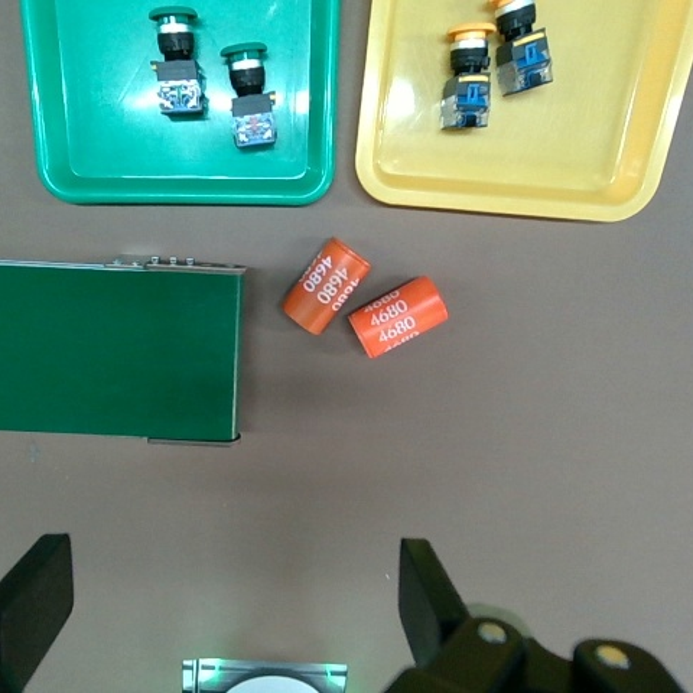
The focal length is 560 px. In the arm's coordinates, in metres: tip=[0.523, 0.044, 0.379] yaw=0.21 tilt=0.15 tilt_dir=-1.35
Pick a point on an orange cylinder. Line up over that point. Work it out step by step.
Orange cylinder: pixel (334, 275)
Going straight down, the gripper lands at: (261, 304)
Gap right in the picture ≈ 0.064 m
Gap up in the picture ≈ 0.033 m
Picture right, in the arm's axes = (cos(yaw), sin(yaw)) = (cos(0.21), sin(0.21)) = (0.978, 0.208)
Picture up, in the arm's axes = (-sin(yaw), cos(yaw)) = (-0.208, 0.978)
Move = gap right * picture right + gap up * picture up = 0.064 * (0.978, 0.208) + 0.033 * (-0.208, 0.978) = (0.056, 0.046) m
Target = tip + move = (0.523, 0.044) + (0.056, 0.046) = (0.579, 0.090) m
Length of the move = sqrt(0.056^2 + 0.046^2) = 0.072 m
Lined up before the move (within 0.02 m)? 0.072 >= 0.02, so no
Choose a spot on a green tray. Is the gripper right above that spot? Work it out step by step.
Green tray: pixel (109, 147)
Going straight down, the gripper lands at: (261, 304)
Gap right in the picture ≈ -0.131 m
Gap up in the picture ≈ 0.144 m
Picture right, in the arm's axes = (cos(yaw), sin(yaw)) = (cos(0.21), sin(0.21)) = (0.978, 0.208)
Picture up, in the arm's axes = (-sin(yaw), cos(yaw)) = (-0.208, 0.978)
Move = gap right * picture right + gap up * picture up = -0.131 * (0.978, 0.208) + 0.144 * (-0.208, 0.978) = (-0.158, 0.114) m
Target = tip + move = (0.523, 0.044) + (-0.158, 0.114) = (0.365, 0.158) m
Length of the move = sqrt((-0.158)^2 + 0.114^2) = 0.195 m
Lined up (within 0.02 m)? 0.195 >= 0.02, so no
